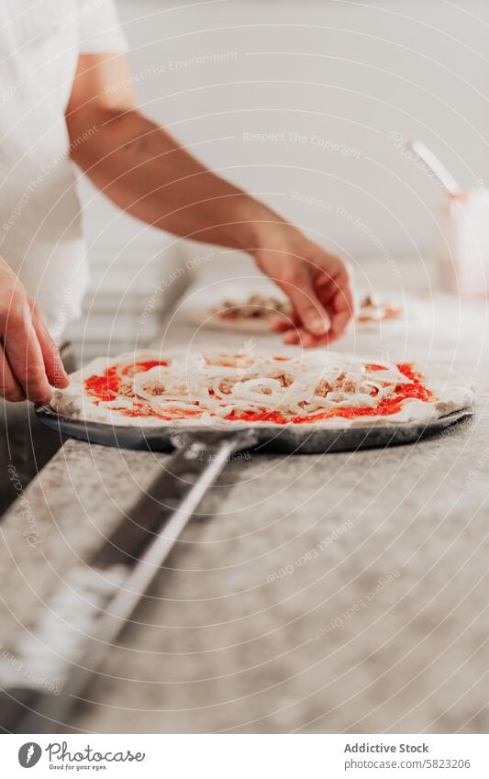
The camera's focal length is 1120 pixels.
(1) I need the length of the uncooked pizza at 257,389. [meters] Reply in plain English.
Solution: The longest visible dimension of the uncooked pizza at 257,389 is 0.317 metres.
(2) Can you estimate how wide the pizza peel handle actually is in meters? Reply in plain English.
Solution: The real width of the pizza peel handle is roughly 0.038 metres.
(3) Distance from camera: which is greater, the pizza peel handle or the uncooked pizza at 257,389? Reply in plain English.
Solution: In this photo, of the pizza peel handle and the uncooked pizza at 257,389, the more distant one is the uncooked pizza.
